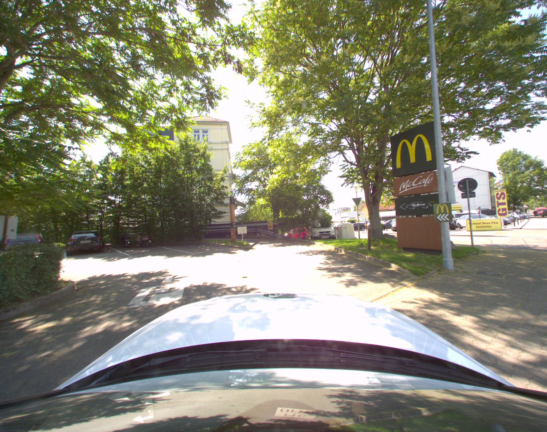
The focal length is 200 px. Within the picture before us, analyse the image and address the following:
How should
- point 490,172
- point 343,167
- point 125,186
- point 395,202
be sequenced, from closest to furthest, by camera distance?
point 395,202 < point 343,167 < point 125,186 < point 490,172

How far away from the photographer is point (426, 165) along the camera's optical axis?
22.5 feet

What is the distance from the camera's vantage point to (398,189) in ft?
25.0

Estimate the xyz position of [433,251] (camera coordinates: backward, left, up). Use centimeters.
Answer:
(-683, -520, -122)

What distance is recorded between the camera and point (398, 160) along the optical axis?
24.9 feet

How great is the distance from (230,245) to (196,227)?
17.0ft

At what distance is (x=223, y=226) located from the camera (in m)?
21.2

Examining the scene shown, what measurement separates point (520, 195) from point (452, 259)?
65820mm

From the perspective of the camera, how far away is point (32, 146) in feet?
11.4

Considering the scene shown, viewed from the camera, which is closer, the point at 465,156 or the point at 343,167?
the point at 465,156

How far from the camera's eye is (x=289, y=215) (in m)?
16.0

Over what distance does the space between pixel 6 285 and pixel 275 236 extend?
15329 mm

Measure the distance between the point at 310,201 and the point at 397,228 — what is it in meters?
9.35

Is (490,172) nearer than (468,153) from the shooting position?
No

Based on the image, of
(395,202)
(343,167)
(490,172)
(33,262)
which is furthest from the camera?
(490,172)

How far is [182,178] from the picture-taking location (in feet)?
50.7

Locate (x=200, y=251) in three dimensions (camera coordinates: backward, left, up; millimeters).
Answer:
(-12512, 4716, -2206)

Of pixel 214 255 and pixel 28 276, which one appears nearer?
pixel 28 276

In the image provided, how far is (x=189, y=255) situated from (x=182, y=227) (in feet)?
21.7

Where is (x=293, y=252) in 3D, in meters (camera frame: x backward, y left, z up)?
(-9.95, -0.79, -1.82)

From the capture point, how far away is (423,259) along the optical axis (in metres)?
5.98

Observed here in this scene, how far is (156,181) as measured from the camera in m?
16.0

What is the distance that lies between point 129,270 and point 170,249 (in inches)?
264
